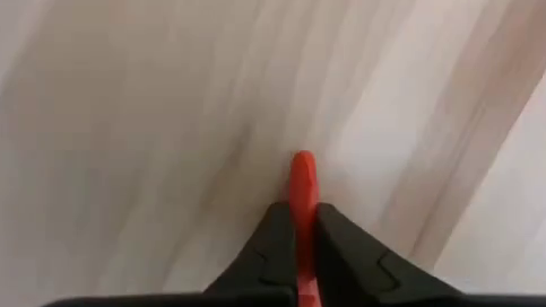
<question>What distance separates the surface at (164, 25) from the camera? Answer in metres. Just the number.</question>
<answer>0.100</answer>
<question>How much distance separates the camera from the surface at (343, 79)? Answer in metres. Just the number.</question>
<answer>0.103</answer>
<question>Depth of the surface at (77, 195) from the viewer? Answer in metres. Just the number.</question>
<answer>0.102</answer>
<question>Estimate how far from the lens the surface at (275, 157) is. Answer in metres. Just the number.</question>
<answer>0.103</answer>
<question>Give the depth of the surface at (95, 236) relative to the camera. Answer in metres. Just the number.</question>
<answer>0.103</answer>
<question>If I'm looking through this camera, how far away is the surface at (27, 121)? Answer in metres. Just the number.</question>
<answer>0.100</answer>
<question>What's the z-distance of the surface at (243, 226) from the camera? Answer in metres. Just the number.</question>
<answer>0.104</answer>
